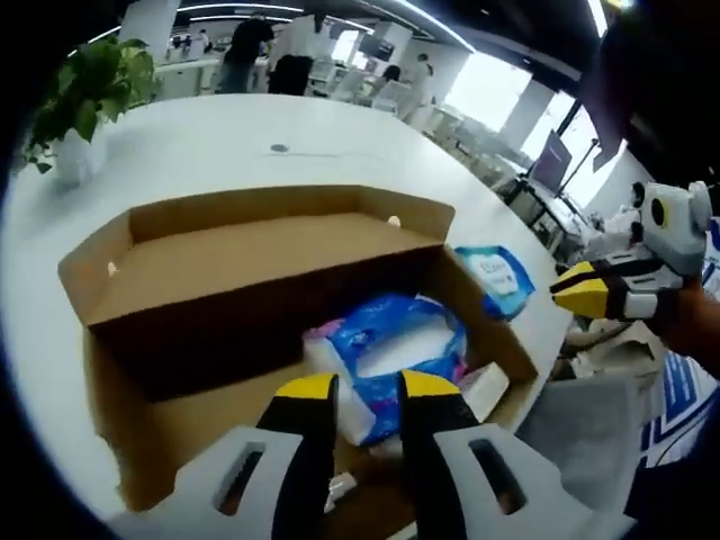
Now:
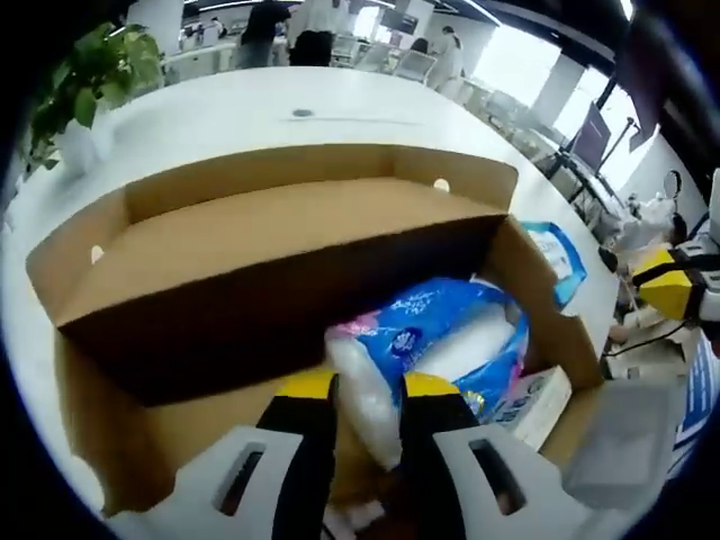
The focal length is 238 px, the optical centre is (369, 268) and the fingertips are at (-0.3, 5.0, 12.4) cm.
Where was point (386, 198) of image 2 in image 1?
[348, 235]
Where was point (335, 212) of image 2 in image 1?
[310, 246]
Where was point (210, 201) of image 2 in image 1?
[206, 230]
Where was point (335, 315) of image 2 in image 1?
[309, 322]
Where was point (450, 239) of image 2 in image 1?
[399, 264]
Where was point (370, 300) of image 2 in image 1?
[336, 311]
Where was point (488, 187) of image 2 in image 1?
[431, 223]
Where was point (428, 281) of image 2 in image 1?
[381, 297]
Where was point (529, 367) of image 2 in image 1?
[471, 365]
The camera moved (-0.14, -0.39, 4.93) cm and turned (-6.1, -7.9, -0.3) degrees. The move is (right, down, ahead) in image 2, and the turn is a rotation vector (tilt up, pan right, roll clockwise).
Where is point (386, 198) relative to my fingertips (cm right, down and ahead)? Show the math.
In image 1: (348, 235)
Lens distortion: too large to triangulate
Depth by eye ≈ 16.4 cm
Right of the camera ≈ 1.2 cm
Down from the camera ≈ -5.0 cm
Offset = (right, down, depth) - fingertips = (1.2, -5.0, 16.4) - (-0.3, 5.0, 12.4) = (1.5, -10.0, 4.0) cm
Between the fingers? no
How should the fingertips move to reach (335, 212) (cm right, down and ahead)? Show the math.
In image 1: (310, 246)
Lens distortion: small
Corrected for the turn = (310, 246) rotated by (6.1, 7.9, 0.3) degrees = (343, 221)
Shift in y = 221 - 212 = 9 px, too small to triangulate
Depth by eye ≈ 13.3 cm
Right of the camera = (x - centre x) · depth / focal length = (335 - 369) · 13.3 / 238 = -1.9 cm
Down from the camera = (y - centre y) · depth / focal length = (212 - 268) · 13.3 / 238 = -3.1 cm
Offset = (right, down, depth) - fingertips = (-1.9, -3.1, 13.3) - (-0.3, 5.0, 12.4) = (-1.6, -8.1, 0.9) cm
Between the fingers? no
